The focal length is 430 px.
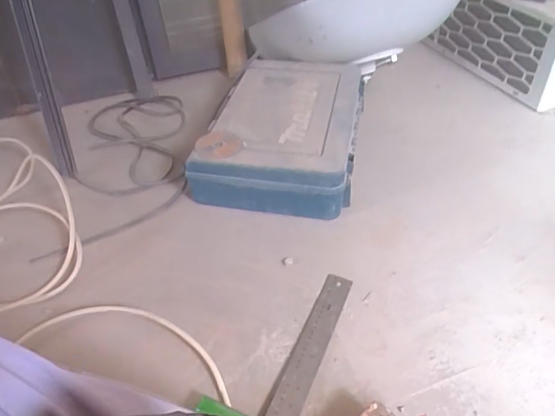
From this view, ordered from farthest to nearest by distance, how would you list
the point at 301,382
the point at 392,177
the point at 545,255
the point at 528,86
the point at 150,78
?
the point at 150,78 → the point at 528,86 → the point at 392,177 → the point at 545,255 → the point at 301,382

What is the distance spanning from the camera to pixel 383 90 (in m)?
1.17

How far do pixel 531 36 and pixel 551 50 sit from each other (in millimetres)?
77

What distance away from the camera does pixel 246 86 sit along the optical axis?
96.8 cm

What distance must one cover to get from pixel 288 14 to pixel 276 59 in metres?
0.12

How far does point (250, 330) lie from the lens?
654 mm

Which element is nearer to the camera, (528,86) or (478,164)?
(478,164)

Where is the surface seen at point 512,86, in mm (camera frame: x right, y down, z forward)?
(604, -313, 1094)

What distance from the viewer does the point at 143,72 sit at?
45.06 inches

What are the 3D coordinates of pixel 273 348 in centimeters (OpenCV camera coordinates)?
(-0.7, 20.5, 63.1)

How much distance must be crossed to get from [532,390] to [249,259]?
454mm

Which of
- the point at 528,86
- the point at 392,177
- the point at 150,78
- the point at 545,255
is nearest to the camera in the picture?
the point at 545,255

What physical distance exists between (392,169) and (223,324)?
0.48 meters

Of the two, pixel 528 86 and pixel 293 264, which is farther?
pixel 528 86

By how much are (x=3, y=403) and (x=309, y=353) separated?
0.44 metres

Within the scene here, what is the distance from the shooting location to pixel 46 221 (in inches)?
31.59

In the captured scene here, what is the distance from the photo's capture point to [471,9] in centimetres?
118.4

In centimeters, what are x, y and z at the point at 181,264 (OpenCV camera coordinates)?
(-16.8, 9.9, 74.9)

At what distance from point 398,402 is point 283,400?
5.94 inches

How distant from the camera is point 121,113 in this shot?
1.11 m

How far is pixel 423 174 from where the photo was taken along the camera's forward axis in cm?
89.2

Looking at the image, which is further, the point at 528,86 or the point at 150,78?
the point at 150,78

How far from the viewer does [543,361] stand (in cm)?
59.7
